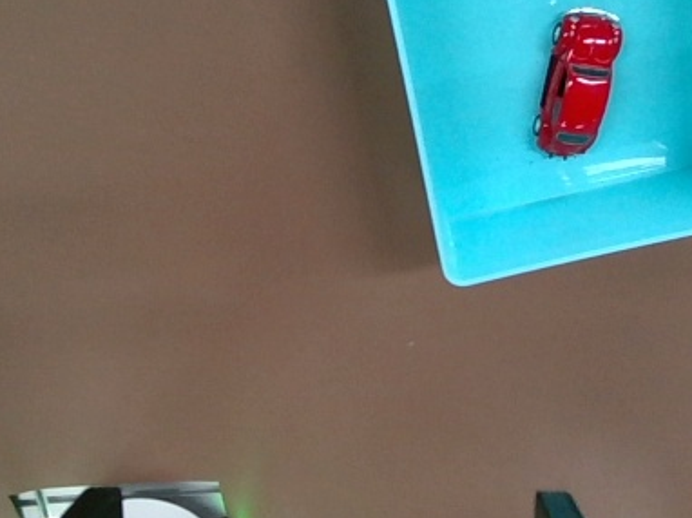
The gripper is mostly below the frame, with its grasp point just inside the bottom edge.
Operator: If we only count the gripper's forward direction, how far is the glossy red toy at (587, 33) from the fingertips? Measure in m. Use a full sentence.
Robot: Projected onto the approach axis, the distance from the fingertips to the glossy red toy at (587, 33) comes to 0.36m.
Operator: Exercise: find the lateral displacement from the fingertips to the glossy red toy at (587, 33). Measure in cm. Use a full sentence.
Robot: The lateral move that lines the hand up with the glossy red toy at (587, 33) is 16cm right.
